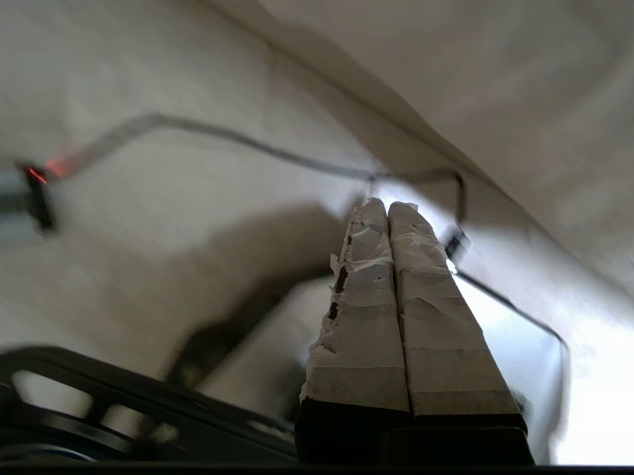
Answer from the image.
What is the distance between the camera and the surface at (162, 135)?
65.6 cm
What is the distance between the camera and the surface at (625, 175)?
31.8 cm
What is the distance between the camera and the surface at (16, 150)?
63.7 cm
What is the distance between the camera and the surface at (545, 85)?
27.8 cm
